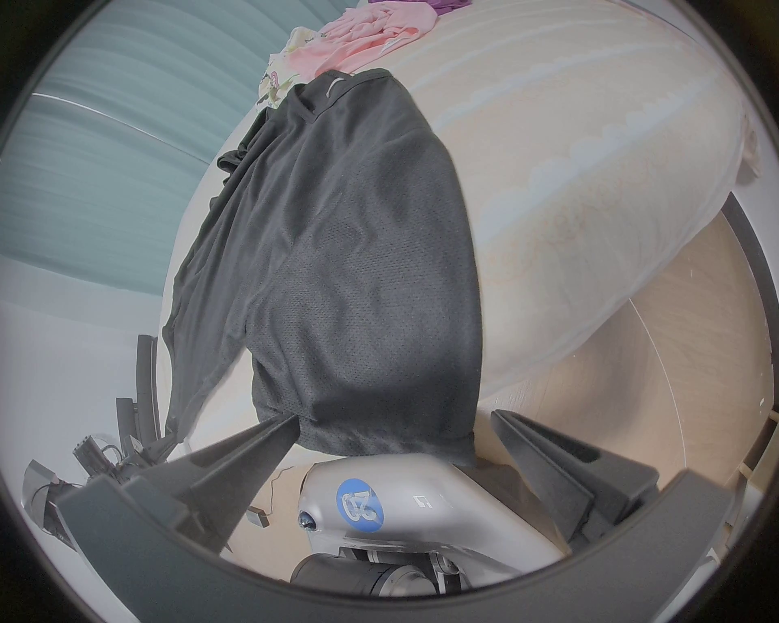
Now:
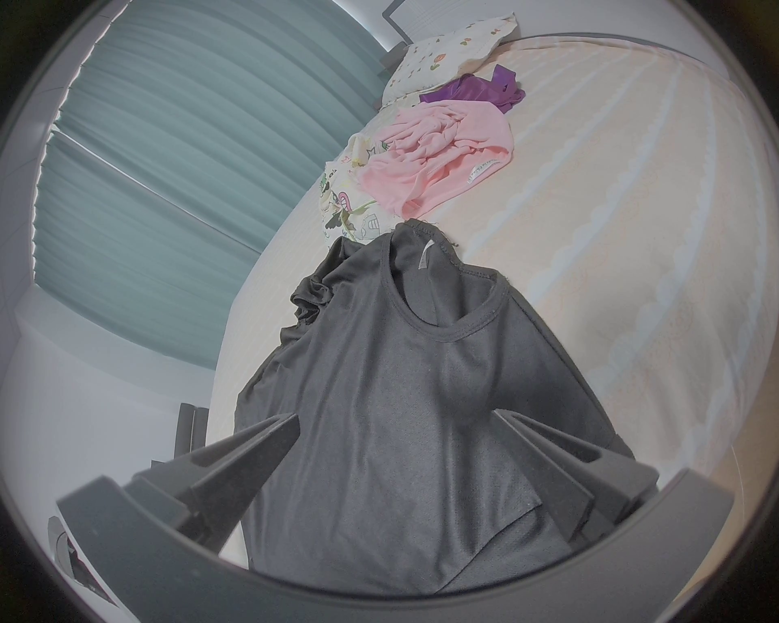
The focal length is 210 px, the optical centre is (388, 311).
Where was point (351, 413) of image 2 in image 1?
[242, 230]
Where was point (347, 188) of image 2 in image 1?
[278, 68]
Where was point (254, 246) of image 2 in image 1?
[206, 158]
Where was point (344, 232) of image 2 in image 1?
[269, 103]
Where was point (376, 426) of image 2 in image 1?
[255, 230]
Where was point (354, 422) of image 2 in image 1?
[242, 237]
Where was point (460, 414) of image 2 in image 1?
[306, 185]
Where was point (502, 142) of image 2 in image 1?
[418, 26]
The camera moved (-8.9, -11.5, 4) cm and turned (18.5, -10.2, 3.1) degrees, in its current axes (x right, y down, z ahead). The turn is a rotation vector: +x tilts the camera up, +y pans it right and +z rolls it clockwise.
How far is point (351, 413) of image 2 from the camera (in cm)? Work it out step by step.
Same point in image 1: (242, 230)
Lens distortion: too large to triangulate
Estimated depth: about 20.1 cm
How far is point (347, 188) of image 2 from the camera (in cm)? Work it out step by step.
Same point in image 1: (278, 68)
Lens distortion: too large to triangulate
Estimated depth: about 29.0 cm
